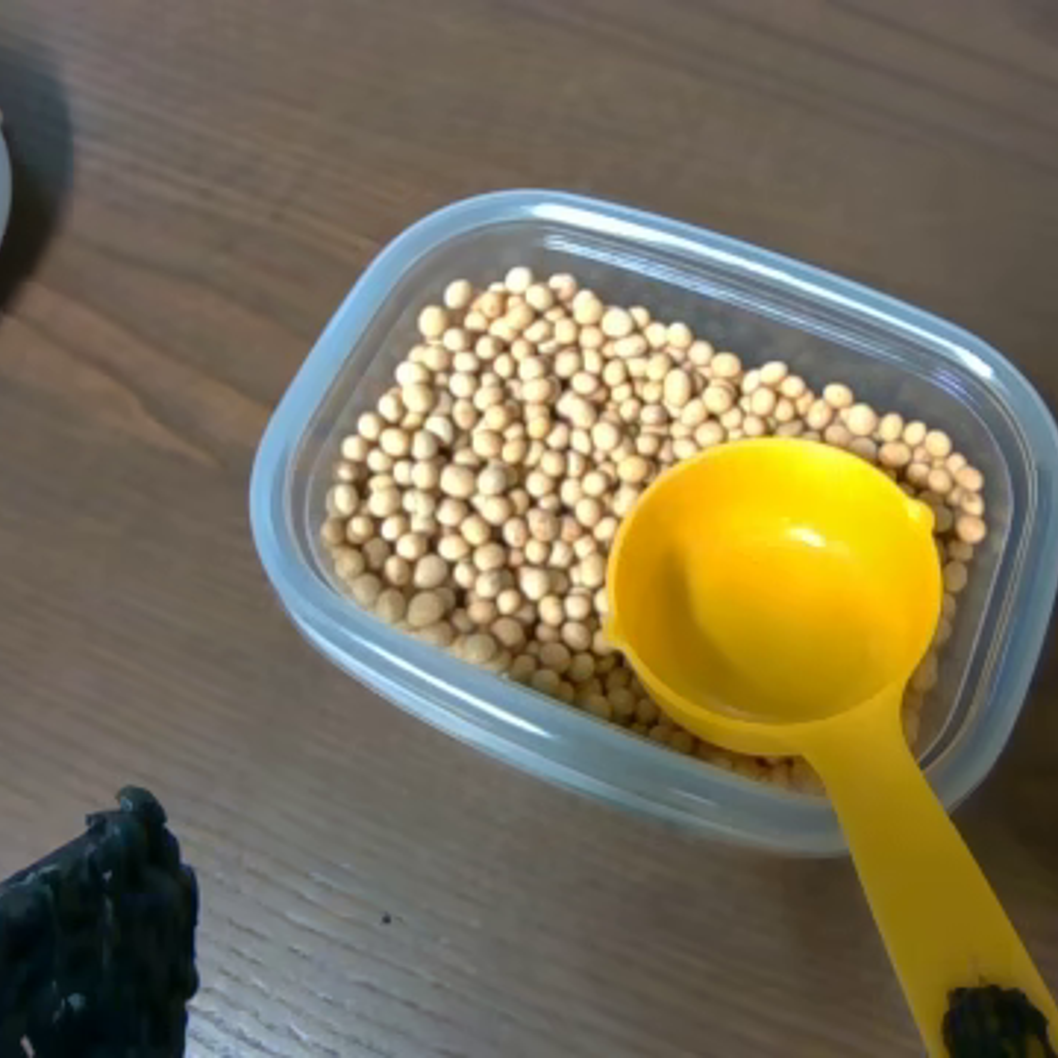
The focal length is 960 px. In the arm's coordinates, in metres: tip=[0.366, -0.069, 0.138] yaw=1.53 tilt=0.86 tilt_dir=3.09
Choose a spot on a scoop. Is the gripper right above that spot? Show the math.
Scoop: pixel (786, 601)
Going straight down, the gripper lands at: (622, 923)
Gap right in the image ≈ 0.035 m
Gap up in the image ≈ 0.065 m
Image right, in the arm's axes = (cos(yaw), sin(yaw)) = (cos(1.53), sin(1.53)) = (0.041, 0.999)
Image up, in the arm's axes = (-sin(yaw), cos(yaw)) = (-0.999, 0.041)
Move = gap right * image right + gap up * image up = 0.035 * (0.041, 0.999) + 0.065 * (-0.999, 0.041) = (-0.064, 0.038) m
New position = tip + move = (0.366, -0.069) + (-0.064, 0.038) = (0.302, -0.031) m
Length of the move = sqrt((-0.064)^2 + 0.038^2) = 0.074 m
Lined up (within 0.02 m)? 0.074 >= 0.02, so no
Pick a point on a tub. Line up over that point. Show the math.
Tub: pixel (583, 745)
Going straight down, the gripper lands at: (622, 923)
Gap right in the image ≈ -0.008 m
Gap up in the image ≈ 0.028 m
Image right, in the arm's axes = (cos(yaw), sin(yaw)) = (cos(1.53), sin(1.53)) = (0.041, 0.999)
Image up, in the arm's axes = (-sin(yaw), cos(yaw)) = (-0.999, 0.041)
Move = gap right * image right + gap up * image up = -0.008 * (0.041, 0.999) + 0.028 * (-0.999, 0.041) = (-0.028, -0.007) m
New position = tip + move = (0.366, -0.069) + (-0.028, -0.007) = (0.338, -0.076) m
Length of the move = sqrt((-0.028)^2 + (-0.007)^2) = 0.029 m
Lined up to begin with (within 0.02 m)? 0.029 >= 0.02, so no
